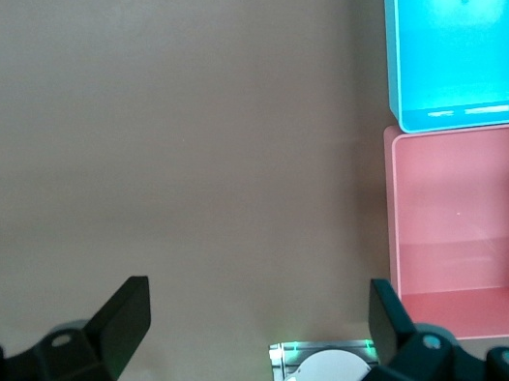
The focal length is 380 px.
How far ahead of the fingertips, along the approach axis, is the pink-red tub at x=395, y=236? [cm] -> I'd say 36.3 centimetres.
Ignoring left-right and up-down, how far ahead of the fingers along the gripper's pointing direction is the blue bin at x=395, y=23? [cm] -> About 31.0 centimetres along the axis.
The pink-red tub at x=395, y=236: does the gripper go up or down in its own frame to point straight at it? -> Move the gripper down.
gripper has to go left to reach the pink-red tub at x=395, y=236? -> nope
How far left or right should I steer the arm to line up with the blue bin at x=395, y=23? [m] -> 0.144 metres to the right, approximately.
